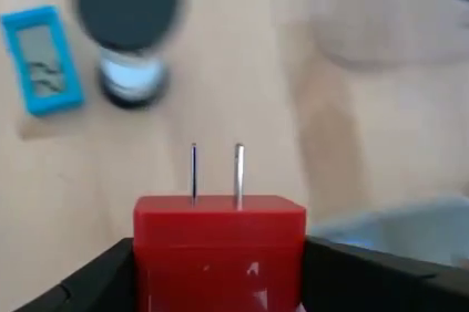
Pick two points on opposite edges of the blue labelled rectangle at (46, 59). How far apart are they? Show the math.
True span ≈ 3.4 cm
Endpoints: (17, 68), (70, 52)
Span in the image = √((70 − 17)² + (68 − 52)²) = 55 px
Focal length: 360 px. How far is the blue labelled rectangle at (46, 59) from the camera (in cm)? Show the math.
Distance from the camera = focal length × true span / span in the image = 360 × 3.4 / 55 = 22.3 cm
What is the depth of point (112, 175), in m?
0.24
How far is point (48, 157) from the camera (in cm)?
23.6
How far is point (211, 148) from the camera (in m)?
0.25
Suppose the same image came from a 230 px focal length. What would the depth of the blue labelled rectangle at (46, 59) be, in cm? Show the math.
Distance from the camera = focal length × true span / span in the image = 230 × 3.4 / 55 = 14.2 cm
